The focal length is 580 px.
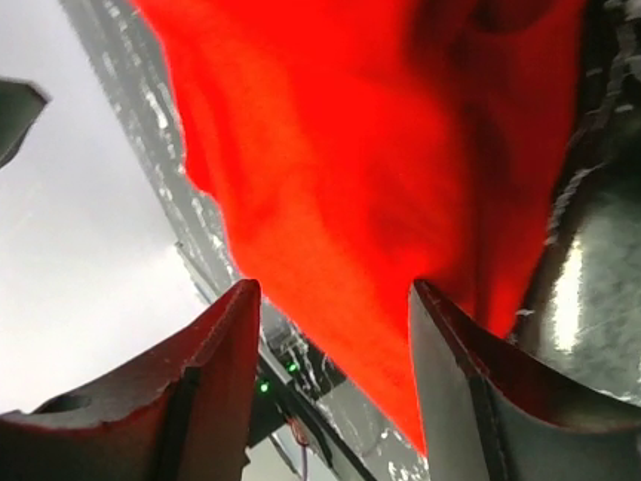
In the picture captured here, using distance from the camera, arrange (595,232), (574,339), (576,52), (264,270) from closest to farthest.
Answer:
(576,52), (595,232), (574,339), (264,270)

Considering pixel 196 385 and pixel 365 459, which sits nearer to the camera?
pixel 196 385

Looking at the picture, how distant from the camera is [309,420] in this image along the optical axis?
0.624 metres

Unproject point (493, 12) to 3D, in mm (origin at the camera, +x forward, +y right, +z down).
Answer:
(106, 32, -43)

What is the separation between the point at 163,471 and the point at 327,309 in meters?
0.141

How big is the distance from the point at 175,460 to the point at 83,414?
1.4 cm

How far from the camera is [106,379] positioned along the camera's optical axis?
8.8 centimetres

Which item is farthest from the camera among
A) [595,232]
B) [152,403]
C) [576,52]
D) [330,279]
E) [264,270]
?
[264,270]

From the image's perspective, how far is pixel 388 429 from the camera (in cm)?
37.7

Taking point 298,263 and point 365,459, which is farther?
point 365,459

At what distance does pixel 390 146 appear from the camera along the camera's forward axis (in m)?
0.130

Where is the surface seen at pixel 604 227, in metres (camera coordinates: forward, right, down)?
(0.123, 0.061, -0.003)

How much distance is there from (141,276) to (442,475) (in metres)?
0.830

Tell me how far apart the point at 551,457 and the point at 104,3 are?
45.7 cm

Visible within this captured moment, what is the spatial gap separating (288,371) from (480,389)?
530mm

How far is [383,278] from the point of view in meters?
0.163

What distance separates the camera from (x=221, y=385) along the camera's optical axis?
10.1 centimetres

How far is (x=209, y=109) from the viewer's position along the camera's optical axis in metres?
0.203

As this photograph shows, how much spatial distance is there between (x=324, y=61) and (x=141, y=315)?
2.792ft

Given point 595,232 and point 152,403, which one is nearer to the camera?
point 152,403

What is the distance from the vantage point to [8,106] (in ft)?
0.962

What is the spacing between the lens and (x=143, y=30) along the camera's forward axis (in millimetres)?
368

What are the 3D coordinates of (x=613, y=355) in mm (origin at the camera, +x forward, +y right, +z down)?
(143, 73, 29)
